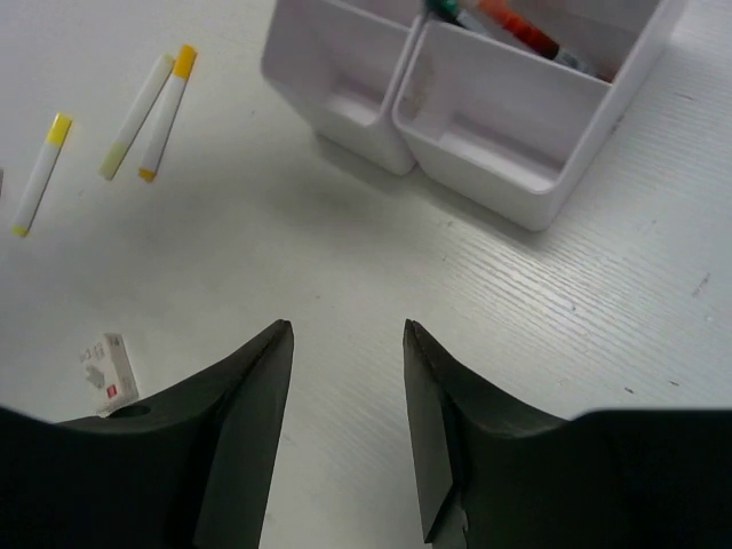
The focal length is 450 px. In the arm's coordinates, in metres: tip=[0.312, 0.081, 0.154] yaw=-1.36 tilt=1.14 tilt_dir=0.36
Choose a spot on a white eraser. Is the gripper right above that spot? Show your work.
White eraser: pixel (106, 368)
Where the gripper would land: (428, 356)
Gap right in the image: about -0.248 m
Gap up in the image: about -0.007 m
Image right, in the arm's axes = (cos(yaw), sin(yaw)) = (cos(-1.36), sin(-1.36)) = (0.209, -0.978)
Image up, in the arm's axes = (-sin(yaw), cos(yaw)) = (0.978, 0.209)
Move = gap right * image right + gap up * image up = -0.248 * (0.209, -0.978) + (-0.007) * (0.978, 0.209) = (-0.059, 0.241) m
Target = tip + move = (0.312, 0.081) + (-0.059, 0.241) = (0.253, 0.322) m
Length of the move = sqrt((-0.059)^2 + 0.241^2) = 0.248 m
Lined up (within 0.02 m)? 0.248 >= 0.02, so no
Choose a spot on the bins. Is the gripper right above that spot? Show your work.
Bins: pixel (395, 109)
Where the gripper would land: (428, 356)
Gap right in the image: about 0.002 m
Gap up in the image: about 0.122 m
Image right, in the arm's axes = (cos(yaw), sin(yaw)) = (cos(-1.36), sin(-1.36)) = (0.209, -0.978)
Image up, in the arm's axes = (-sin(yaw), cos(yaw)) = (0.978, 0.209)
Move = gap right * image right + gap up * image up = 0.002 * (0.209, -0.978) + 0.122 * (0.978, 0.209) = (0.120, 0.024) m
Target = tip + move = (0.312, 0.081) + (0.120, 0.024) = (0.432, 0.105) m
Length of the move = sqrt(0.120^2 + 0.024^2) = 0.122 m
Lined up (within 0.02 m)? 0.122 >= 0.02, so no
